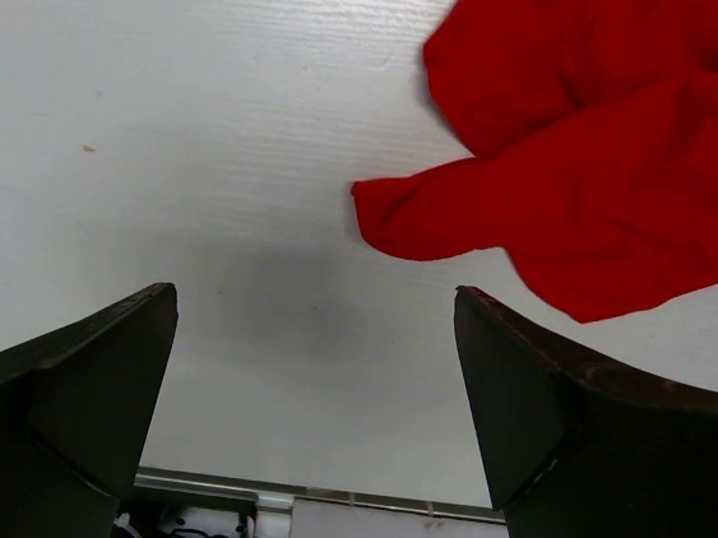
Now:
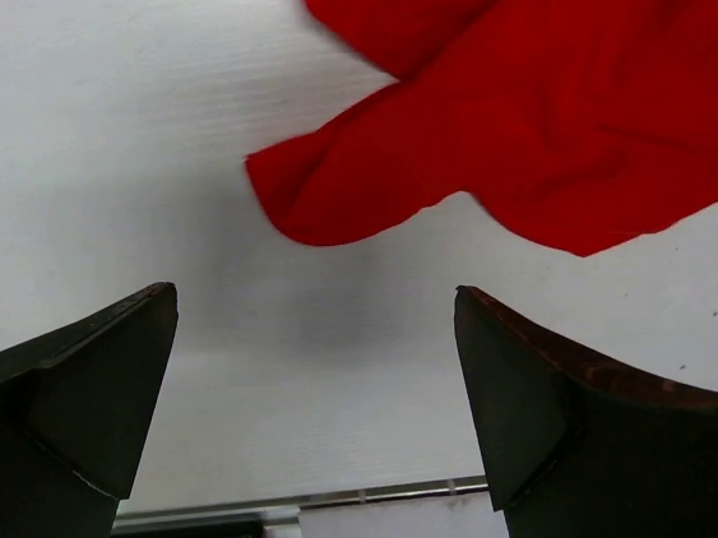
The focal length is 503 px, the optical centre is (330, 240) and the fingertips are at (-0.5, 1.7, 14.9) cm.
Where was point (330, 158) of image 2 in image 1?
[418, 198]
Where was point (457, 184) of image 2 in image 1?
[500, 240]
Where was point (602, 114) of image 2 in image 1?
[616, 212]
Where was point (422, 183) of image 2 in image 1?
[477, 232]
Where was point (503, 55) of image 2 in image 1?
[555, 155]
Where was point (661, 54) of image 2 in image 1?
[662, 180]
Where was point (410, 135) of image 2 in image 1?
[477, 195]
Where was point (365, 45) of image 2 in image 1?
[460, 126]
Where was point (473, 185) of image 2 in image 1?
[511, 243]
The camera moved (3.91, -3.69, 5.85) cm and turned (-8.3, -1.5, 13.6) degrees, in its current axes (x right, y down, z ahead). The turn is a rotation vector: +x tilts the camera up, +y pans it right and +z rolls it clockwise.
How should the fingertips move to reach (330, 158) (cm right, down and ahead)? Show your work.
In image 1: (418, 198)
Lens distortion: small
Corrected for the turn = (418, 198) rotated by (8.3, 1.5, -13.6) degrees = (412, 102)
Disparity in x = 412 - 330 = 82 px
Pixels from centre = 412 - 330 = 82 px
Depth = (focal length * move right - pixels from centre * move ahead) / disparity = (503 * 3.91 - 82 * 5.85) / 82 = (1966.73 - 479.7) / 82 = 1487.03 / 82 = 18.1 cm
Right of the camera = (x - centre x) * depth / focal length = (330 - 330) * 18.1 / 503 = 0.0 cm
Down from the camera = (y - centre y) * depth / focal length = (158 - 240) * 18.1 / 503 = -3.0 cm
From the fingertips = (right, down, depth) - fingertips = (0.0, -3.0, 18.1) - (-0.5, 1.7, 14.9) = (0.5, -4.7, 3.2) cm
Would the fingertips close on that exact spot? no
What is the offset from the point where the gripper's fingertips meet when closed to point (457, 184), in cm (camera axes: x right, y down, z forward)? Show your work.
In image 1: (500, 240)
Lens distortion: small
Corrected for the turn = (500, 240) rotated by (8.3, 1.5, -13.6) degrees = (504, 124)
Disparity in y = 124 - 184 = -60 px
Pixels from centre = 124 - 240 = -116 px
Depth = (focal length * move down - pixels from centre * move ahead) / disparity = (503 * (-3.69) - (-116) * 5.85) / (-60) = (-1856.07 - (-678.6)) / (-60) = -1177.47 / (-60) = 19.6 cm
Right of the camera = (x - centre x) * depth / focal length = (457 - 330) * 19.6 / 503 = 4.9 cm
Down from the camera = (y - centre y) * depth / focal length = (184 - 240) * 19.6 / 503 = -2.2 cm
From the fingertips = (right, down, depth) - fingertips = (4.9, -2.2, 19.6) - (-0.5, 1.7, 14.9) = (5.4, -3.9, 4.7) cm
Would the fingertips close on that exact spot? no
